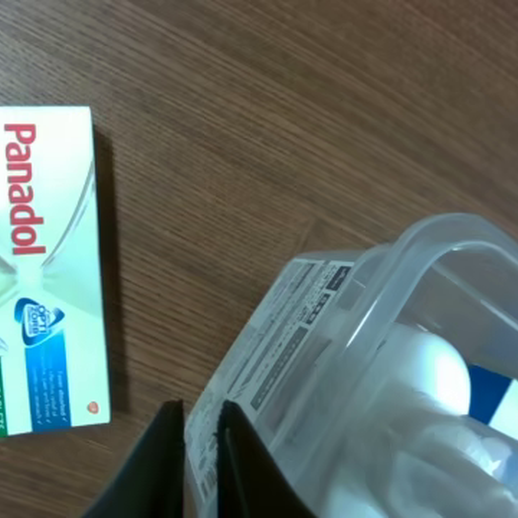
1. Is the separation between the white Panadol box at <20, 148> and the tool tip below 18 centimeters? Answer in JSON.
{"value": true}
